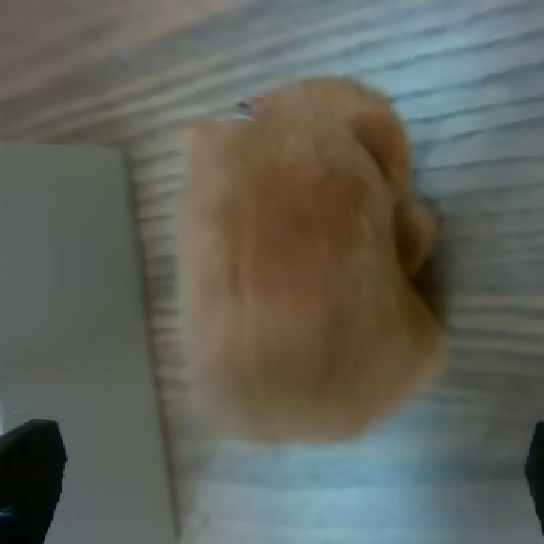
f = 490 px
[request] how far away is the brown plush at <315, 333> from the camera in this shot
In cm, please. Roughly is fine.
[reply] 12 cm
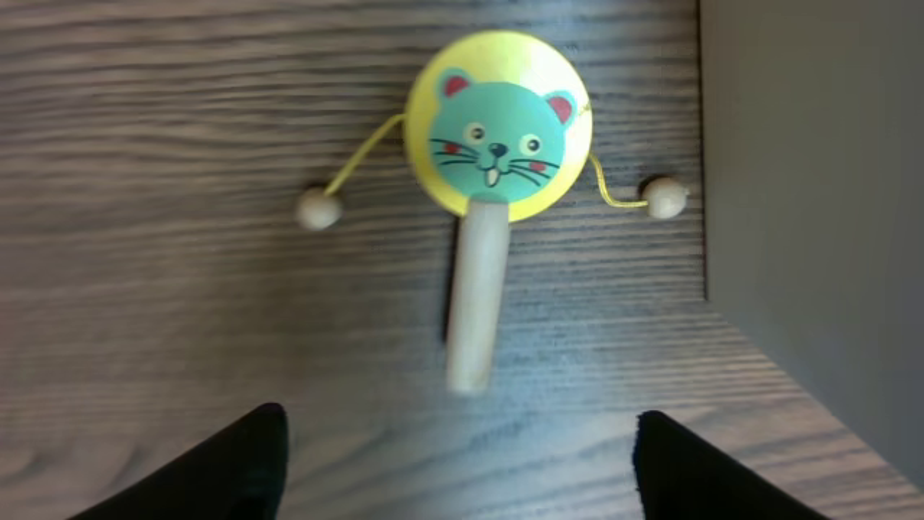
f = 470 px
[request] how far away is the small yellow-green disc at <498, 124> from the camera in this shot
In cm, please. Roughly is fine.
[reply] 12 cm
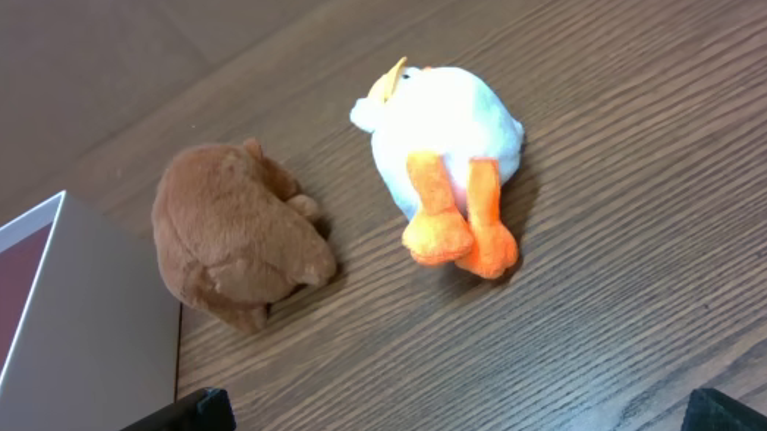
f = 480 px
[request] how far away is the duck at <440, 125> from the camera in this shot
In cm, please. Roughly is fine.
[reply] 23 cm
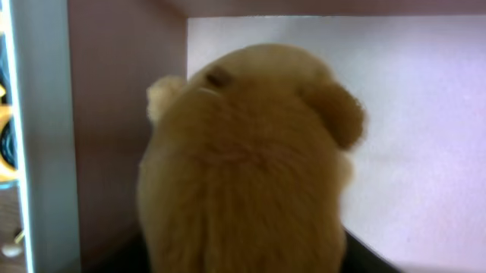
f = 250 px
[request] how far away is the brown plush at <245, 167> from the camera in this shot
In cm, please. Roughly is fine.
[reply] 6 cm
